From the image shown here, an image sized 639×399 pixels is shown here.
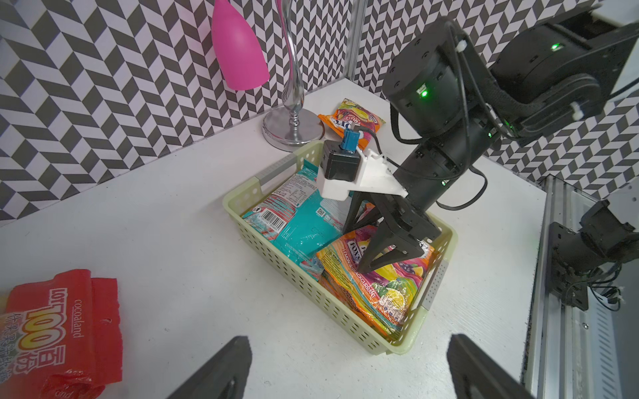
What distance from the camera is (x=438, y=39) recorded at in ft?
0.56

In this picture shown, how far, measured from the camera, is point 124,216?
36.7cm

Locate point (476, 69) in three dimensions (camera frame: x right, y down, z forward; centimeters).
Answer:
(11.3, -10.8, 18.1)

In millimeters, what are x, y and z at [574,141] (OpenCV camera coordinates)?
(601, -170, 565)

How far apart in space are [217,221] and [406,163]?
32.2cm

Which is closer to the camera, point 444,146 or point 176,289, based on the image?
point 444,146

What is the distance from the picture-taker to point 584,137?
55.2cm

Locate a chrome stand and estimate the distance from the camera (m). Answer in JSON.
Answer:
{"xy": [294, 127], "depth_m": 0.546}

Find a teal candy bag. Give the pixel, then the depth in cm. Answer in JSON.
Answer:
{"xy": [304, 224], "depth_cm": 33.3}

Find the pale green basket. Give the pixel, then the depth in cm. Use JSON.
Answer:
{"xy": [311, 287], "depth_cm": 29.1}

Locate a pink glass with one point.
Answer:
(238, 52)

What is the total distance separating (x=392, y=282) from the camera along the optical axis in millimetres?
304

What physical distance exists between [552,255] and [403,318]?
0.38 metres

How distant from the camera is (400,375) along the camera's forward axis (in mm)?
295

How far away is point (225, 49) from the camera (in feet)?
1.27

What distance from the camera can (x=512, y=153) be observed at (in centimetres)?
66.1

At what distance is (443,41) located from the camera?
16.7 cm

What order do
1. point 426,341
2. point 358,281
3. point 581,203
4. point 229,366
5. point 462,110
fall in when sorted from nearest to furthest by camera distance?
1. point 229,366
2. point 462,110
3. point 358,281
4. point 426,341
5. point 581,203

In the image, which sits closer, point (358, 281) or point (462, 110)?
point (462, 110)

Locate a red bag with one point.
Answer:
(62, 321)

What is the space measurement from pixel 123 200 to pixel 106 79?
0.18 meters

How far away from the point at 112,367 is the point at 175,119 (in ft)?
1.29
